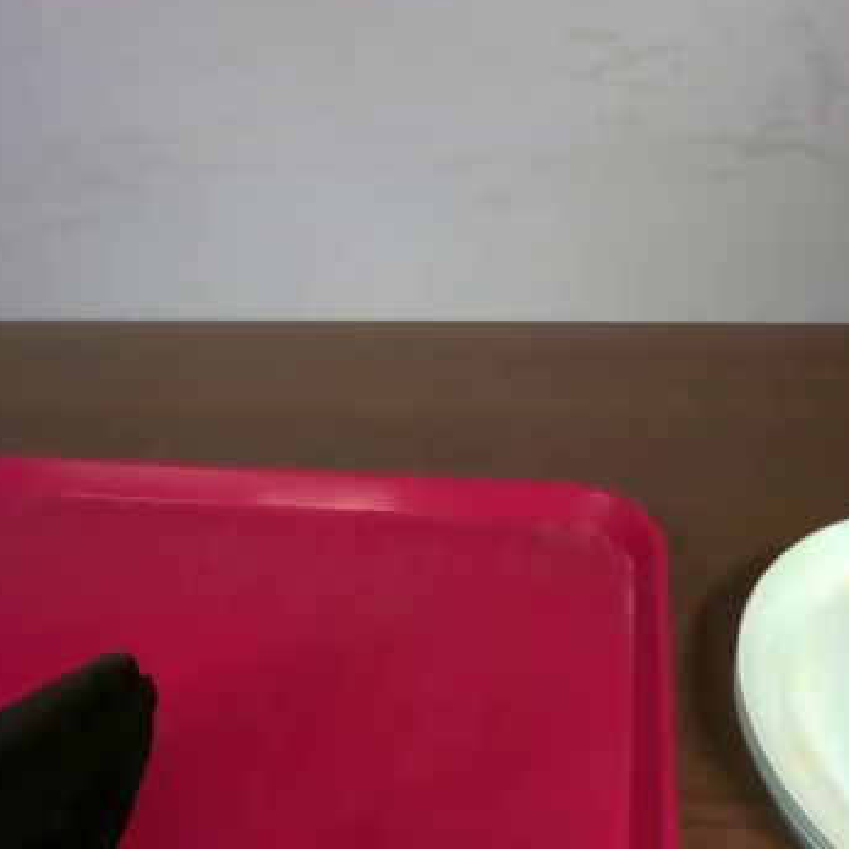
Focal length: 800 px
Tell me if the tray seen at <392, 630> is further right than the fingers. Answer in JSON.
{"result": false}

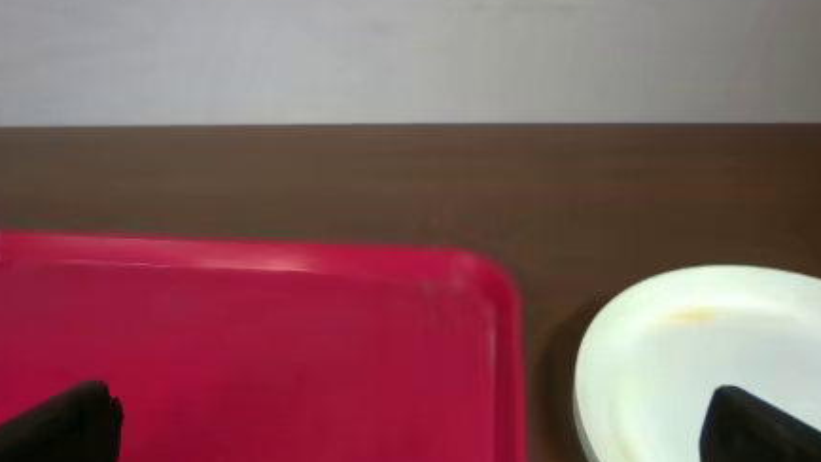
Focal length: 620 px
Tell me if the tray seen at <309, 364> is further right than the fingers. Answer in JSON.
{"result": false}

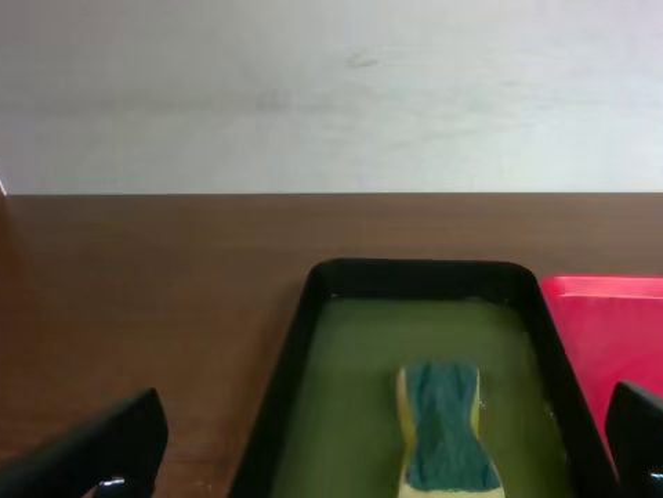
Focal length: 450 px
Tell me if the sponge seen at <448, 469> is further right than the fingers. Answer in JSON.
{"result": true}

